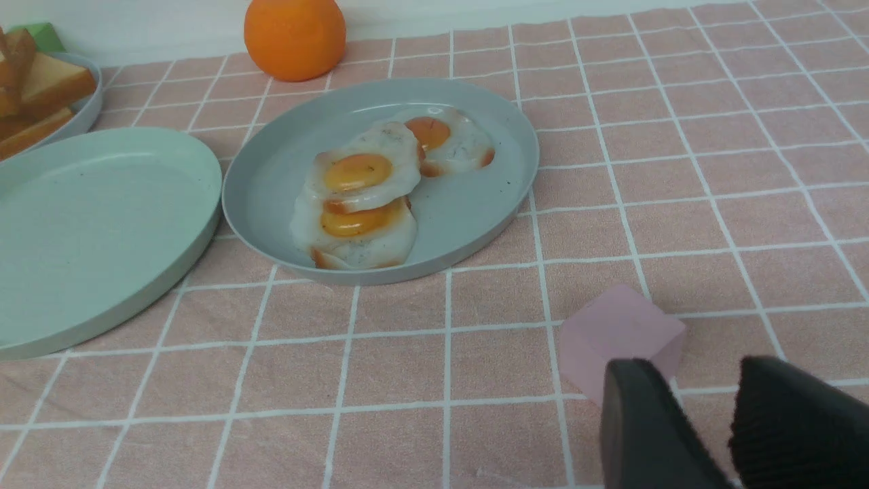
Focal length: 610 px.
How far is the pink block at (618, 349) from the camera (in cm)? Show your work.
Real size: about 4.6 cm
Edge pixels: (585, 394), (653, 304)
Size in pixels = sqrt((653 - 585)^2 + (394 - 304)^2) = 113 px
Distance from the camera = focal length * real size / size in pixels = 610 * 4.6 / 113 = 24.8 cm
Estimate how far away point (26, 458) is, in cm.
26.7
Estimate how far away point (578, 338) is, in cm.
23.6
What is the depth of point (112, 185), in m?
0.41
